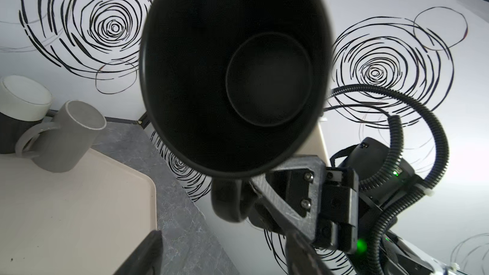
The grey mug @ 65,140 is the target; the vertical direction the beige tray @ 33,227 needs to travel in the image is up.
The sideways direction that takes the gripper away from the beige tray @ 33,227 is right.
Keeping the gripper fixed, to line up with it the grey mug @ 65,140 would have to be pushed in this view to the right.
